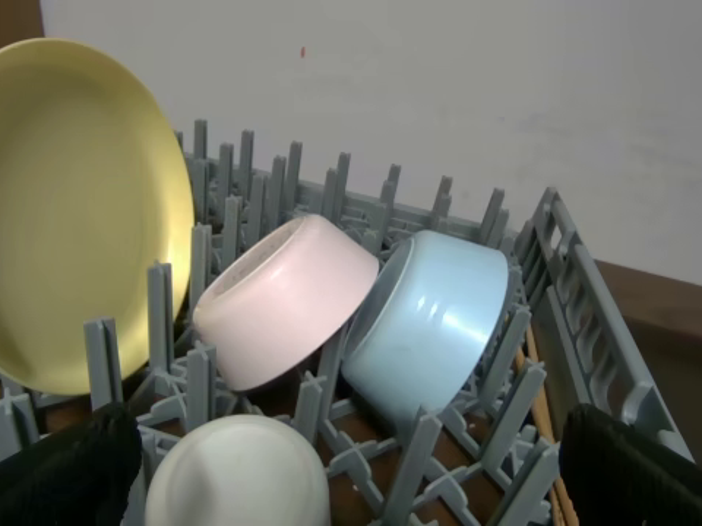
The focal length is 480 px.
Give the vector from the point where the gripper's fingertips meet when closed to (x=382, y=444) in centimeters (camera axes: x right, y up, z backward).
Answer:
(2.1, -7.4, -18.5)

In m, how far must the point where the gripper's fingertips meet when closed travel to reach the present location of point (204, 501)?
0.072

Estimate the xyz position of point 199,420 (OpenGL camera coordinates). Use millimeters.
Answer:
(-74, -77, -230)

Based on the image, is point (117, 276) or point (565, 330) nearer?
point (117, 276)

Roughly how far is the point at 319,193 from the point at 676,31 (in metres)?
0.402

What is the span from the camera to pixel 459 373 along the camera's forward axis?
23.0 cm

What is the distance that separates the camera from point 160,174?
324 mm

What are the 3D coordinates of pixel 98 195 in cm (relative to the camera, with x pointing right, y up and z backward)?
(-15.0, 4.1, -27.9)

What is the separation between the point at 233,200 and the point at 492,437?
9.35 inches

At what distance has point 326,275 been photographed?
0.815 feet

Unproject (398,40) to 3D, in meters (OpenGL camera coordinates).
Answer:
(0.053, 0.251, -0.533)

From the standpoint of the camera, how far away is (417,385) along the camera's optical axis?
0.234 metres

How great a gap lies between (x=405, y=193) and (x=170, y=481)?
506 millimetres

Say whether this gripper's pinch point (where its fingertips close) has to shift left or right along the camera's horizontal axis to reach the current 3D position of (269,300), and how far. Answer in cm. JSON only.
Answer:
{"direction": "left", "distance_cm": 3.8}

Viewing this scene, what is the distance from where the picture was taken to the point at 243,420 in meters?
0.167

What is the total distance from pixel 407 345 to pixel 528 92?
410mm

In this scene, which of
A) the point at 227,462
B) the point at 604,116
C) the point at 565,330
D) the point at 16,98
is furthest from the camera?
the point at 604,116

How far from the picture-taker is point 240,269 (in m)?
0.280

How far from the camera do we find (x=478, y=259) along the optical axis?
9.94 inches

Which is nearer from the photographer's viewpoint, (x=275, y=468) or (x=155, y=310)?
(x=275, y=468)

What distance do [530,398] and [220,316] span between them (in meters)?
0.168

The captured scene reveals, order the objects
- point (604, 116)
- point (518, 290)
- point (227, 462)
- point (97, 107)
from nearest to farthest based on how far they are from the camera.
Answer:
point (227, 462)
point (97, 107)
point (518, 290)
point (604, 116)

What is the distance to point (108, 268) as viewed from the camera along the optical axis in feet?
0.935

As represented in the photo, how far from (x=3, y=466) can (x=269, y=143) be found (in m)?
0.583

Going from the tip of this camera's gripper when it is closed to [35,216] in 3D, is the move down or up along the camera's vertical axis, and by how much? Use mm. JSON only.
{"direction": "up", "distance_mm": 57}

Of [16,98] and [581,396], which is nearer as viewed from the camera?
[16,98]

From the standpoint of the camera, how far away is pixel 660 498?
0.221 ft
